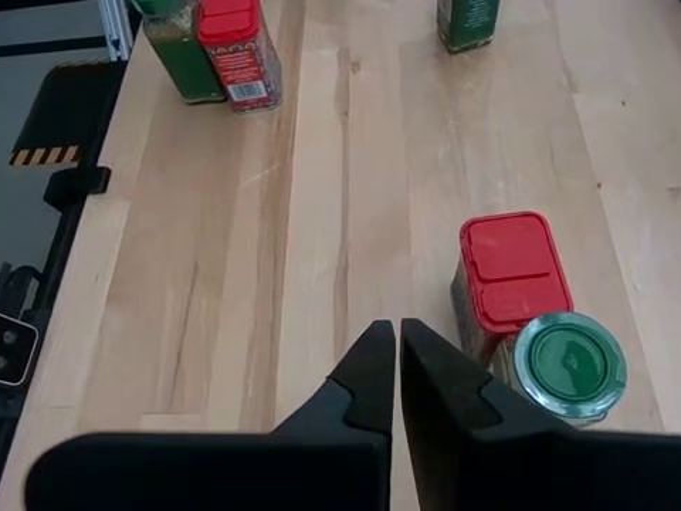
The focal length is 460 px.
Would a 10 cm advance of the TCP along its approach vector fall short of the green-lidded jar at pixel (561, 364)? no
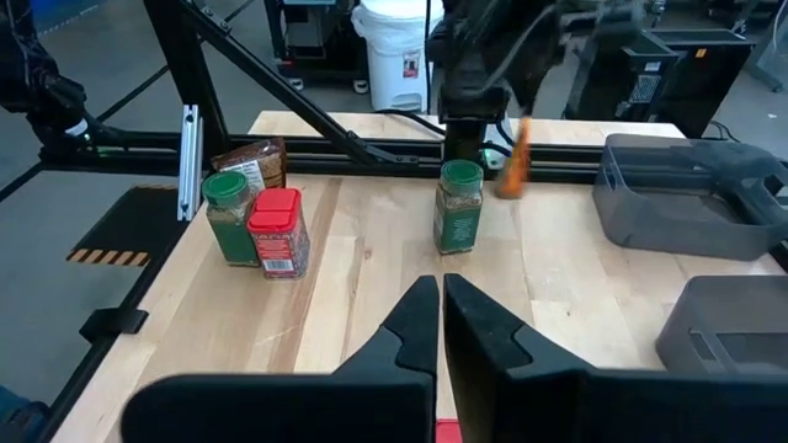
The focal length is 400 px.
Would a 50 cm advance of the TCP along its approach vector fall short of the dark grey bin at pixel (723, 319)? no
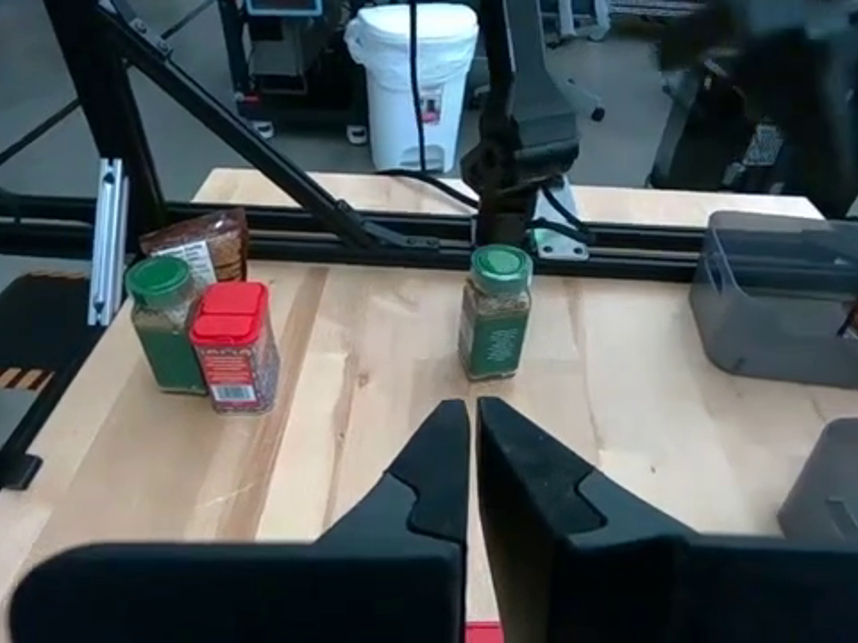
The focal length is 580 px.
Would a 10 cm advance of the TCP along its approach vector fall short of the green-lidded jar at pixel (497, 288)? yes
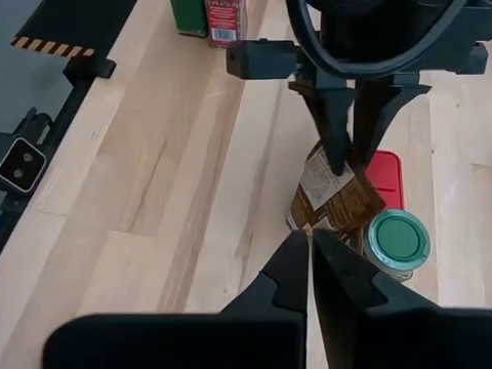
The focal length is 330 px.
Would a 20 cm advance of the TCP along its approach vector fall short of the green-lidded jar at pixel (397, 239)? no
